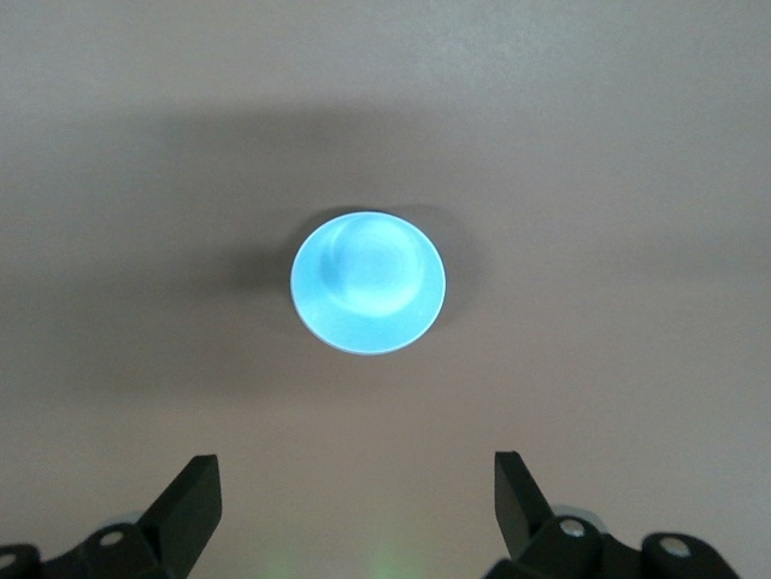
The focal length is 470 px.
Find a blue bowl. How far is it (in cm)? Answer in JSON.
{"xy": [368, 272], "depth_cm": 39.7}
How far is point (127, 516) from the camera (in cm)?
52.8
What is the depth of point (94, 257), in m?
0.40
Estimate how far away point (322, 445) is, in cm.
48.3
